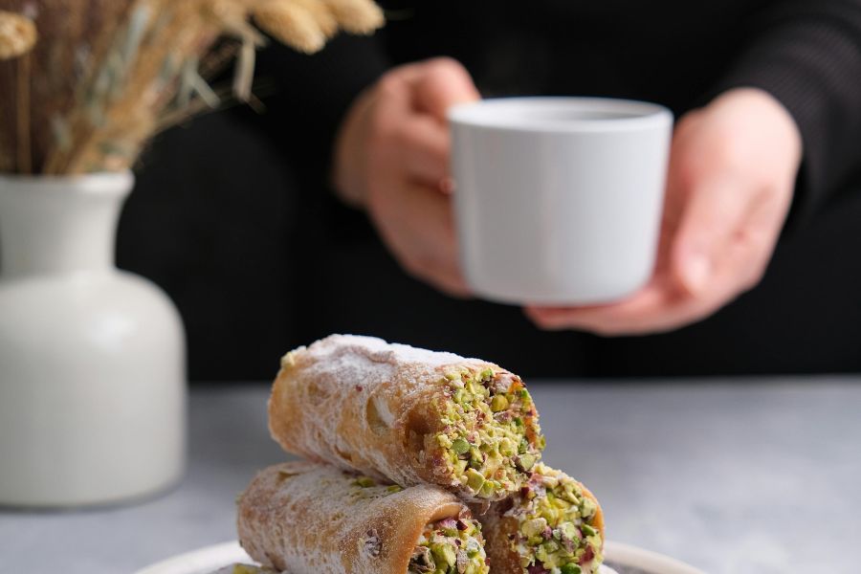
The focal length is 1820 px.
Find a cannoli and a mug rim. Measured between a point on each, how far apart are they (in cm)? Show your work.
Cannoli: pixel (407, 415), depth ~ 54.0 cm
Mug rim: pixel (560, 103), depth ~ 74.4 cm
Offset across the image ~ 12.8 cm
Depth offset = 74.4 - 54.0 = 20.4 cm
Distance = sqrt(offset across the image**2 + depth offset**2) = sqrt(12.8**2 + 20.4**2) = 24.1 cm
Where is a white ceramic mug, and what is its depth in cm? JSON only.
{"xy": [558, 195], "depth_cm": 69.9}
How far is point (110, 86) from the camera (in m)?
0.712
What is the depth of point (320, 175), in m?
0.974
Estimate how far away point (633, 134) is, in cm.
69.4
